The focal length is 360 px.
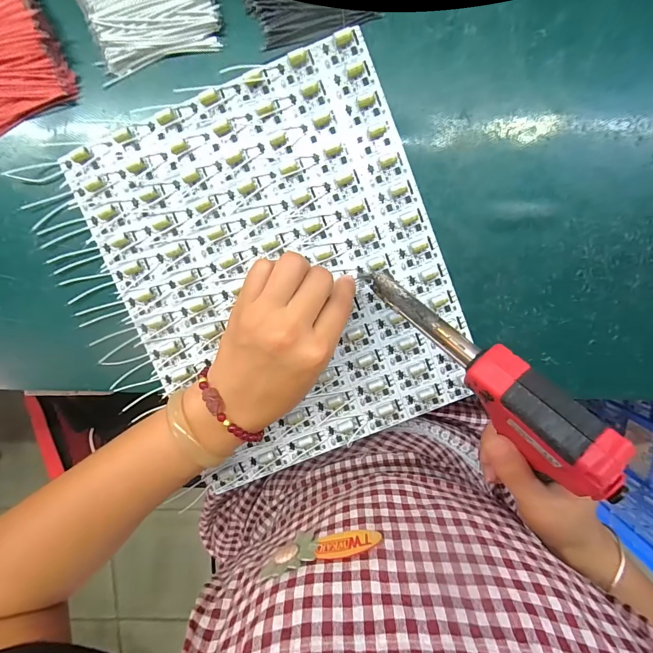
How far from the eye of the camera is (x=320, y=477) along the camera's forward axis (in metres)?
0.338

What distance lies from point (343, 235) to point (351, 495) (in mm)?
195

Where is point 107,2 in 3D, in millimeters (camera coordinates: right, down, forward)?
(-147, -218, 240)

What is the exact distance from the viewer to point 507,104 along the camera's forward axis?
0.264 meters

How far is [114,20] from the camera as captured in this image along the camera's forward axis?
244mm

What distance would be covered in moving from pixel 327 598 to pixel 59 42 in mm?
404

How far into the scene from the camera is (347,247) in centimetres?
27.8

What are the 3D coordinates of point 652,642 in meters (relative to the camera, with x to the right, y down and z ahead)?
(0.166, 0.161, 0.182)

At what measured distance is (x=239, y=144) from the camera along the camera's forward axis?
26.7 centimetres

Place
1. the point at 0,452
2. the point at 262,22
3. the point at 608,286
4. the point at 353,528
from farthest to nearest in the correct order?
1. the point at 0,452
2. the point at 608,286
3. the point at 262,22
4. the point at 353,528

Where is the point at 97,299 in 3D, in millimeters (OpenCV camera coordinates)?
(-182, -21, 283)

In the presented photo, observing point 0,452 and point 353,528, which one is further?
point 0,452

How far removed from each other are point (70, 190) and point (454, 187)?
29.3 cm

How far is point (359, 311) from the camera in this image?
28.4cm

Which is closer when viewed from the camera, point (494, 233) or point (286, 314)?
point (286, 314)

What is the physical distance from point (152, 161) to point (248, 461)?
0.817ft

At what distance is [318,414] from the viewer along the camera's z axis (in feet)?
0.967

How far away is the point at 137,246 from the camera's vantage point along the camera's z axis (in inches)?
10.91

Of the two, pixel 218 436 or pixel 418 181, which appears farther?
pixel 418 181

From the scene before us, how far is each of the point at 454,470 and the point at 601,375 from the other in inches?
5.99

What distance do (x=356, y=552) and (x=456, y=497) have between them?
9.3 cm

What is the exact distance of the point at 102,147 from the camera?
0.268m

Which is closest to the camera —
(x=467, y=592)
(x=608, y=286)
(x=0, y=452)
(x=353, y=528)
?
(x=467, y=592)
